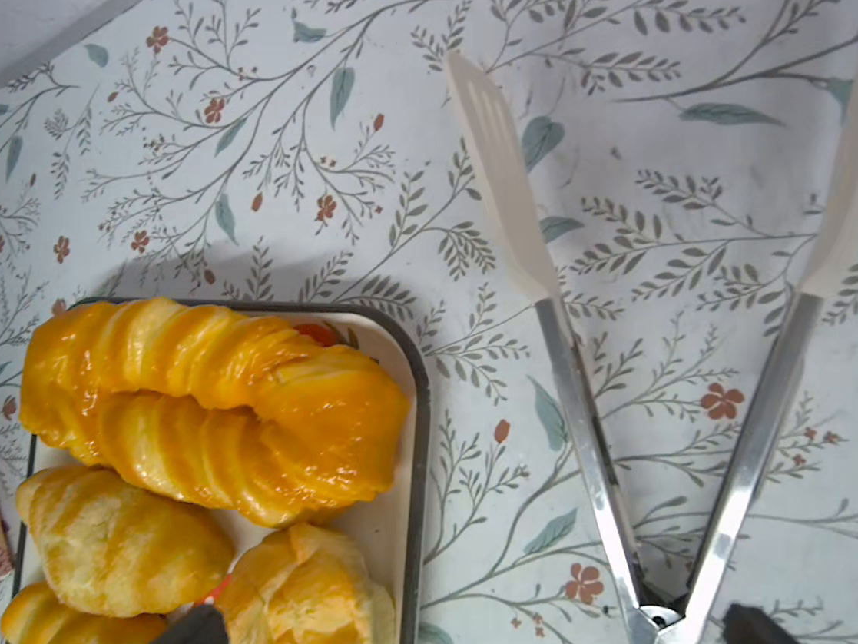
Which side edge of the image is the croissant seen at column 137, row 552 close to, right or left? Left
Which of right or left would make the claim 'the croissant isn't on the gripper's ___' the truth, judging by the camera view? Right
